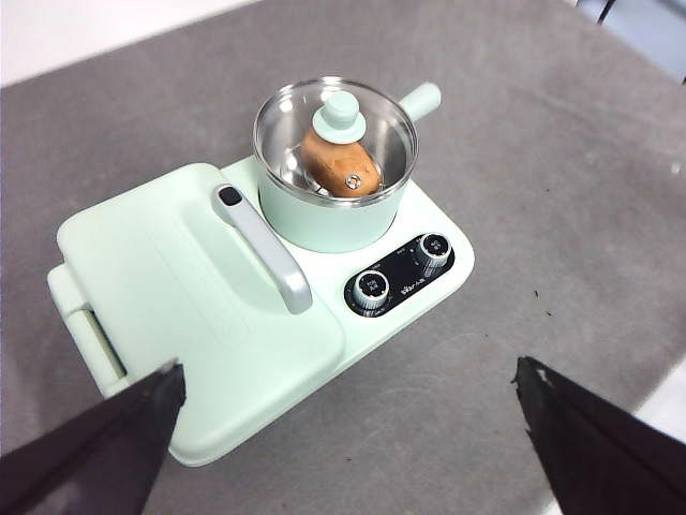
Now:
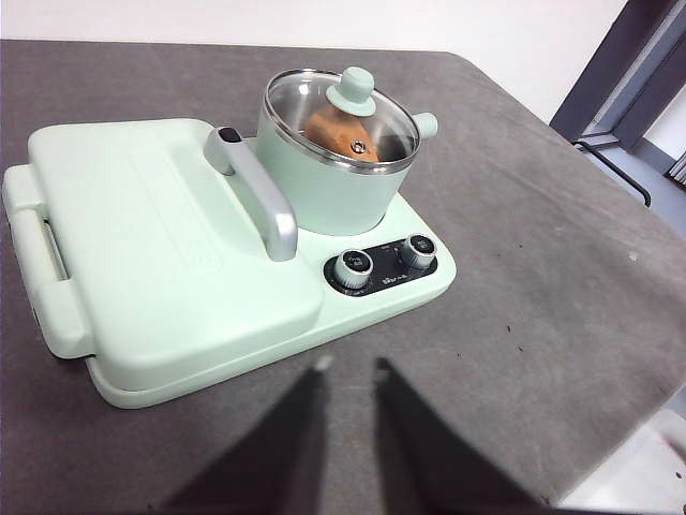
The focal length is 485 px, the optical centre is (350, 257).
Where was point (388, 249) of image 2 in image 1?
[404, 252]
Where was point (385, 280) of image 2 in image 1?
[403, 290]
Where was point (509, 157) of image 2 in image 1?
[534, 72]
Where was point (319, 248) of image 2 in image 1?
[335, 271]
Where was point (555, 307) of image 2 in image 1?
[586, 255]
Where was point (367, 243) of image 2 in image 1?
[381, 251]
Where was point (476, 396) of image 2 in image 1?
[505, 374]
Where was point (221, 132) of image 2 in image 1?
[221, 194]
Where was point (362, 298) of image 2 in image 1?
[384, 316]
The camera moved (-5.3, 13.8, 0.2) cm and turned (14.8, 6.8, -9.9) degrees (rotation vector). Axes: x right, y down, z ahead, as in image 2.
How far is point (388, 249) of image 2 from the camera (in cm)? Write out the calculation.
Same point in image 1: (404, 252)
Lens distortion: small
Corrected for the turn = (404, 252) rotated by (-14.8, -6.8, 9.9) degrees = (336, 384)
Disparity in y = 384 − 249 = 135 px
Pixels from centre = 384 − 257 = 127 px
Depth = (focal length × move down − pixels from centre × move ahead) ÷ disparity = (485 × 13.8 − 127 × 0.2) ÷ 135 = (6693 − 25.4) ÷ 135 = 6667.6 ÷ 135 = 49.4 cm
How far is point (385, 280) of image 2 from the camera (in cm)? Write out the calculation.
Same point in image 1: (403, 290)
Lens distortion: small
Corrected for the turn = (403, 290) rotated by (-14.8, -6.8, 9.9) degrees = (328, 424)
Disparity in y = 424 − 280 = 144 px
Pixels from centre = 424 − 257 = 167 px
Depth = (focal length × move down − pixels from centre × move ahead) ÷ disparity = (485 × 13.8 − 167 × 0.2) ÷ 144 = (6693 − 33.4) ÷ 144 = 6659.6 ÷ 144 = 46.2 cm
